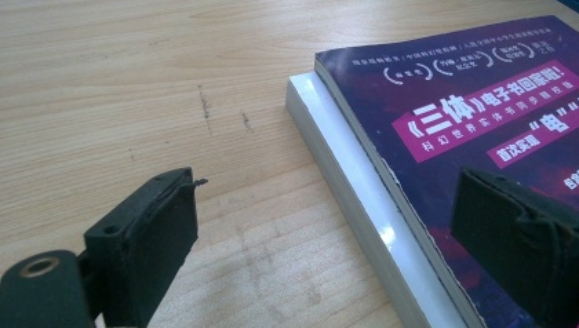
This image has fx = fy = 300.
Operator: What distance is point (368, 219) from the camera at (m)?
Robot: 0.125
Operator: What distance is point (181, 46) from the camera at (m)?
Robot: 0.212
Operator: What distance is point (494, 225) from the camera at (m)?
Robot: 0.075
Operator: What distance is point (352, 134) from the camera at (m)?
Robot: 0.145
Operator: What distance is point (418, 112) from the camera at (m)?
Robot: 0.150
